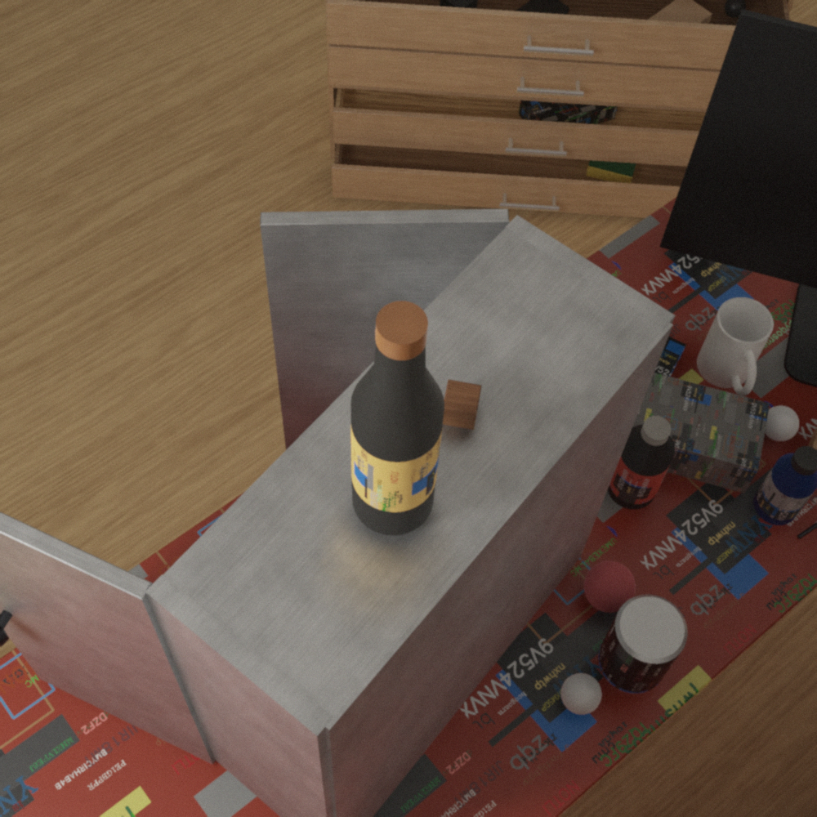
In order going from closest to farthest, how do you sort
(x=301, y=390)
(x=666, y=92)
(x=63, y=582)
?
(x=63, y=582)
(x=301, y=390)
(x=666, y=92)

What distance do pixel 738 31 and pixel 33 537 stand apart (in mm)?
828

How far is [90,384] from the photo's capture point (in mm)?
2376

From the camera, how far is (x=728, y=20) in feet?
7.564

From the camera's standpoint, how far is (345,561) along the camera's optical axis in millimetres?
868

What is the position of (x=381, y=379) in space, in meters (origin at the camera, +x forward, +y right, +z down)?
(0.727, -0.016, -0.017)

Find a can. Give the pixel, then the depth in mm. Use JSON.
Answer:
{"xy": [642, 643], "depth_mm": 1226}

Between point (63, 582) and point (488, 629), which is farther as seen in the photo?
point (488, 629)

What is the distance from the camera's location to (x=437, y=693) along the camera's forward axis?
1106 mm

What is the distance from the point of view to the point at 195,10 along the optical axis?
290.3 centimetres

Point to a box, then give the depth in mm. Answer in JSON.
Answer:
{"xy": [708, 430], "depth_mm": 1409}

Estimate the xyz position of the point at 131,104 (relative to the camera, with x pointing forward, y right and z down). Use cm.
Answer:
(274.6, -62.6, -68.9)

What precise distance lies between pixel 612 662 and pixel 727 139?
22.83 inches

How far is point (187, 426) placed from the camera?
233.7cm

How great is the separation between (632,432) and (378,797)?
18.77 inches

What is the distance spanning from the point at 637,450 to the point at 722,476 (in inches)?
5.93

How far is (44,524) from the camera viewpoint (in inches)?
87.57

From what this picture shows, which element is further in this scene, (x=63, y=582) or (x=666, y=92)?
(x=666, y=92)

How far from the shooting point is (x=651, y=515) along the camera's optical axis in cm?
142.0
